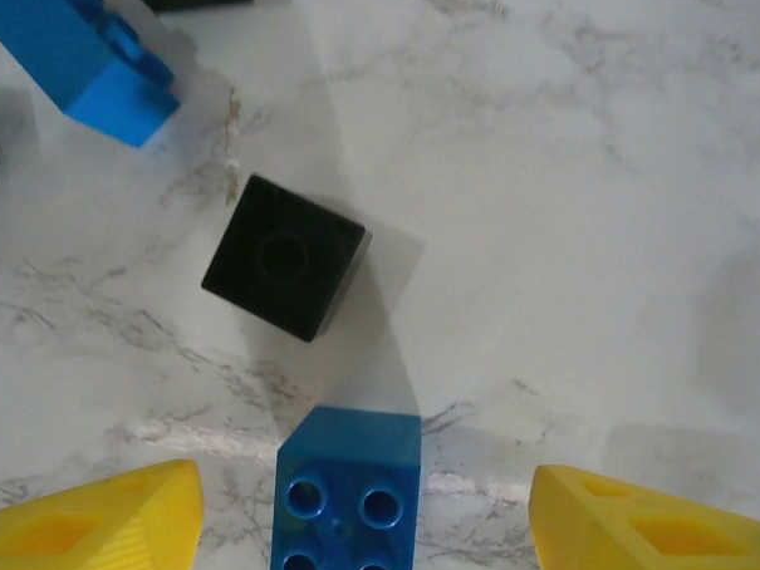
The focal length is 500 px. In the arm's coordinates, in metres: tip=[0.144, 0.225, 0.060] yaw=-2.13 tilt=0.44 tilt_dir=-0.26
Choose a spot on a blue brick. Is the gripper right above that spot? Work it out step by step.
Blue brick: pixel (346, 509)
Where the gripper would land: (374, 470)
Offset right in the picture ~ -0.006 m
Offset up in the picture ~ -0.009 m
Picture right, in the arm's axes = (cos(yaw), sin(yaw)) = (cos(-2.13), sin(-2.13)) = (-0.531, -0.848)
Picture up, in the arm's axes = (-sin(yaw), cos(yaw)) = (0.848, -0.531)
Move = offset right * picture right + offset up * picture up = -0.006 * (-0.531, -0.848) + (-0.009) * (0.848, -0.531) = (-0.004, 0.010) m
New position = tip + move = (0.144, 0.225) + (-0.004, 0.010) = (0.140, 0.235) m
Distance to move = sqrt((-0.004)**2 + 0.010**2) = 0.011 m
Lined up (within 0.02 m)? 0.011 < 0.02, so yes
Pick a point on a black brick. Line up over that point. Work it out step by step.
Black brick: pixel (285, 255)
Where the gripper would land: (374, 470)
Offset right in the picture ~ -0.024 m
Offset up in the picture ~ 0.046 m
Picture right, in the arm's axes = (cos(yaw), sin(yaw)) = (cos(-2.13), sin(-2.13)) = (-0.531, -0.848)
Picture up, in the arm's axes = (-sin(yaw), cos(yaw)) = (0.848, -0.531)
Move = offset right * picture right + offset up * picture up = -0.024 * (-0.531, -0.848) + 0.046 * (0.848, -0.531) = (0.052, -0.004) m
New position = tip + move = (0.144, 0.225) + (0.052, -0.004) = (0.196, 0.221) m
Distance to move = sqrt(0.052**2 + (-0.004)**2) = 0.052 m
Lined up to begin with (within 0.02 m)? 0.052 >= 0.02, so no
